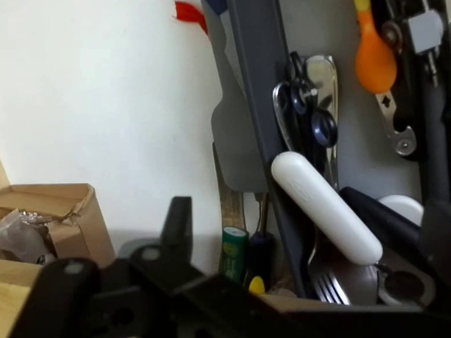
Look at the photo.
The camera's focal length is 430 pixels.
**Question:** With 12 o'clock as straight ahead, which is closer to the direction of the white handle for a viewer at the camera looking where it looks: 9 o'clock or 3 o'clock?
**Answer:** 3 o'clock

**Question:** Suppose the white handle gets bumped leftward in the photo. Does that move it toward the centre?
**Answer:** yes

